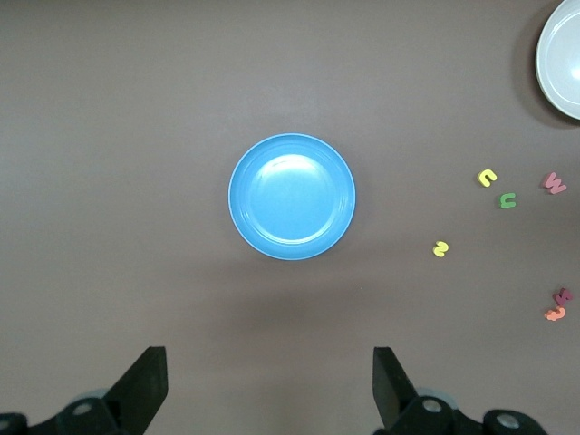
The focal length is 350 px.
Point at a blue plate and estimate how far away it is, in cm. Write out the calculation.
Pixel: (291, 183)
Edges: (291, 133), (291, 259)
Size in pixels = 259 - 133 = 126 px
True size ≈ 19.6 cm
Distance from the camera = focal length · true size / size in pixels = 350 · 19.6 / 126 = 54.4 cm
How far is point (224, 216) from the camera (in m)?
0.573
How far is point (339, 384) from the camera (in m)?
0.610
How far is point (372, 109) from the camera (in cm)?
55.0
